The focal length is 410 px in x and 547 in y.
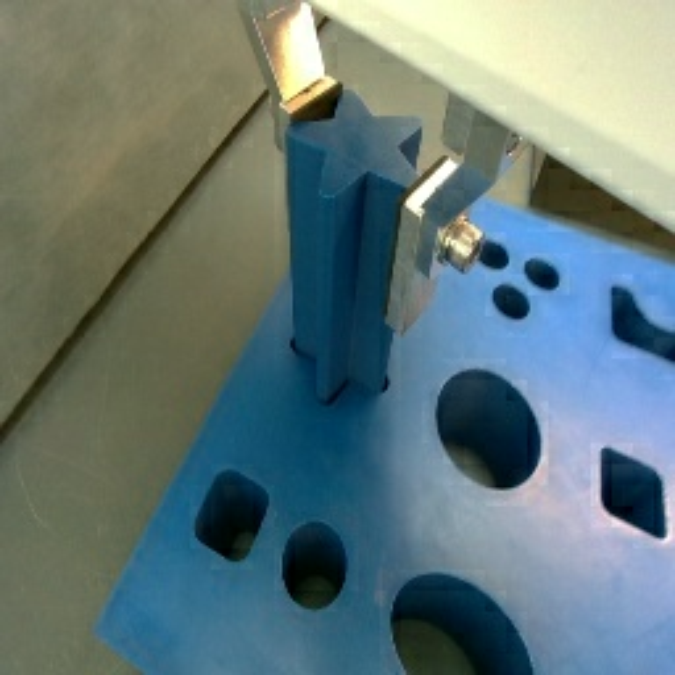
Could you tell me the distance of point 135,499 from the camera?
0.206 meters

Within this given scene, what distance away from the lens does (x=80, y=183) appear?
0.860ft

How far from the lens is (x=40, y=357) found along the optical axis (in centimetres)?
23.6

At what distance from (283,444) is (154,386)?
110 millimetres

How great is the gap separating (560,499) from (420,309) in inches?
3.33

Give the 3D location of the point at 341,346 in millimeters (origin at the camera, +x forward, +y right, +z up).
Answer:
(153, 4, -2)

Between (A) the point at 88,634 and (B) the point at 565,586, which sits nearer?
(B) the point at 565,586

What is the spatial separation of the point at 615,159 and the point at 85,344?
271mm

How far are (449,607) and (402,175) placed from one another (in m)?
0.125

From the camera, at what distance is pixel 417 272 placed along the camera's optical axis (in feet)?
0.383

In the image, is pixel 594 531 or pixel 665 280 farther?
pixel 665 280

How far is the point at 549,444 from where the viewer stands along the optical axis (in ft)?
0.555

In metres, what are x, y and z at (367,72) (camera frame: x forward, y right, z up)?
(0.430, 0.040, 0.211)

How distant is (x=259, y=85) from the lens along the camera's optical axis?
0.391 m

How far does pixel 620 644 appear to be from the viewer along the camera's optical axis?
134 mm

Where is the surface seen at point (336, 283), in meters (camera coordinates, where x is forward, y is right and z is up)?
(0.129, 0.002, 0.013)

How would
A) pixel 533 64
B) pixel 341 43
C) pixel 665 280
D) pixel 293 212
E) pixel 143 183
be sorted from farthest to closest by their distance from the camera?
pixel 341 43 > pixel 143 183 > pixel 665 280 > pixel 293 212 > pixel 533 64

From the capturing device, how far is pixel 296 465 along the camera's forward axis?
16.3 centimetres

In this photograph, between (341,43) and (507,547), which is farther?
(341,43)

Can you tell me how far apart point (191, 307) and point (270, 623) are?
0.569 ft

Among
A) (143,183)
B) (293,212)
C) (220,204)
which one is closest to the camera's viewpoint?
(293,212)

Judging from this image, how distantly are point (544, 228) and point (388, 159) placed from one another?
0.159 m

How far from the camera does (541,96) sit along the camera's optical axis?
0.068 meters
